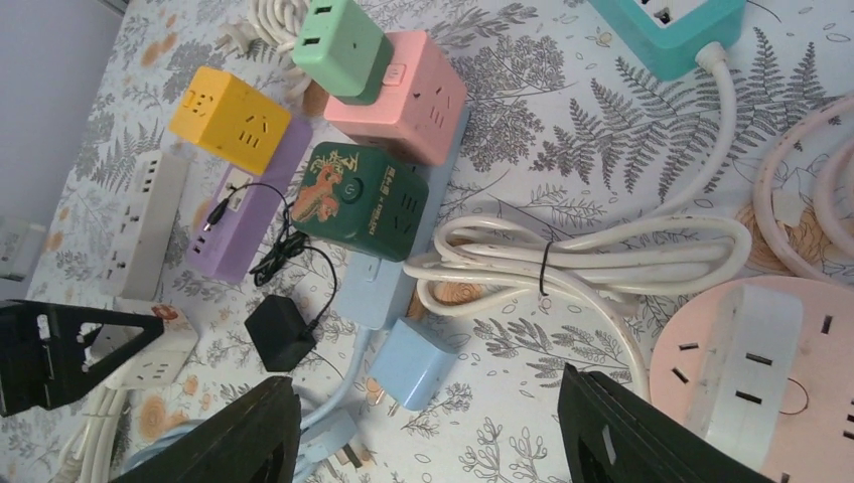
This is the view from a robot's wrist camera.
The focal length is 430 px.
Does reaching the yellow cube socket mean moving the hand left or right?
left

What vertical correction in the tool frame aligns the tool tip with the pink block at [407, 123]?
29 millimeters up

If I wanted my jaws lined up with the pink block at [407, 123], how far would I slide sideways?
19 millimeters to the left

How much more must the gripper move forward for its fingers to be level with the pink block at [407, 123]?
approx. 177 millimeters

How far must I push the gripper forward so the fingertips line up with the yellow cube socket?
approx. 256 millimeters

In the tool frame, what's the up/down move from the current aim to the yellow cube socket?
18 millimeters up

